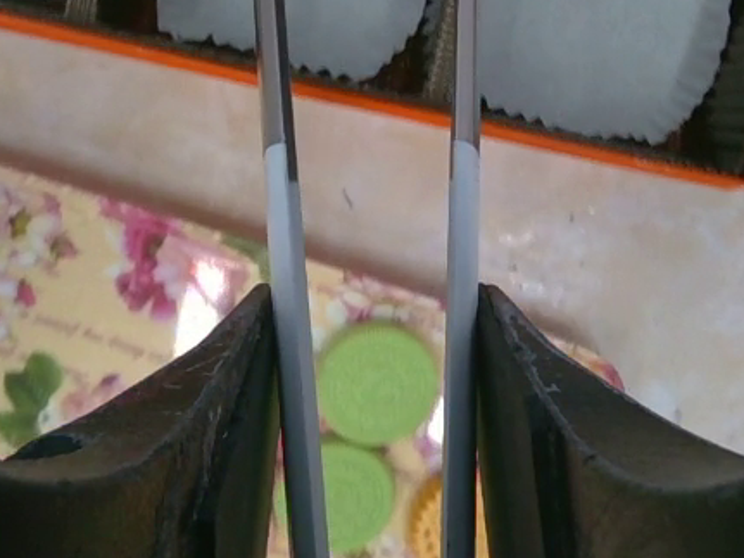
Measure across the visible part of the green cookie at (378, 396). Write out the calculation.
Real size ≈ 4.7 cm
Edges: (378, 322), (378, 446)
Size in pixels = 446 − 322 = 124 px
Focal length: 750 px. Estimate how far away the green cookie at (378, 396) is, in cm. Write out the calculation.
Distance from the camera = focal length × real size / size in pixels = 750 × 4.7 / 124 = 28.4 cm
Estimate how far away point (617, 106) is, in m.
0.267
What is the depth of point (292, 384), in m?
0.124
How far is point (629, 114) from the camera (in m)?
0.267
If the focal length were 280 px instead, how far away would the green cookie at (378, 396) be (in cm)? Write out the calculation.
Distance from the camera = focal length × real size / size in pixels = 280 × 4.7 / 124 = 10.6 cm
